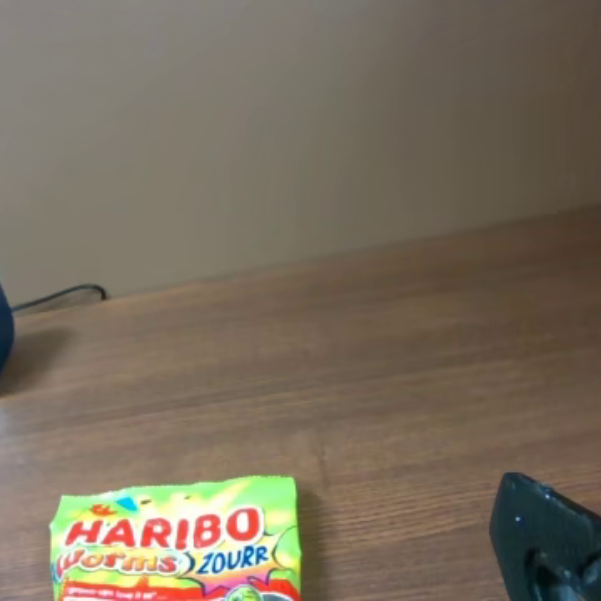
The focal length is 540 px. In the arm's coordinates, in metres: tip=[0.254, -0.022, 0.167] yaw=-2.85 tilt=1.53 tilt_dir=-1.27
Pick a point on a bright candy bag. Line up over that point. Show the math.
Bright candy bag: at (197, 541)
Where the gripper would land: below the picture
Gap right in the picture ≈ -0.046 m
Gap up in the picture ≈ 0.125 m
Picture right, in the arm's axes = (cos(yaw), sin(yaw)) = (cos(-2.85), sin(-2.85)) = (-0.958, -0.287)
Picture up, in the arm's axes = (-sin(yaw), cos(yaw)) = (0.287, -0.958)
Move = gap right · picture right + gap up · picture up = -0.046 · (-0.958, -0.287) + 0.125 · (0.287, -0.958) = (0.080, -0.107) m
Goal = tip + move = (0.254, -0.022) + (0.080, -0.107) = (0.334, -0.129) m
Distance to move = √(0.080² + (-0.107)²) = 0.134 m
Lined up before moving (within 0.02 m)? 0.134 ≥ 0.02, so no
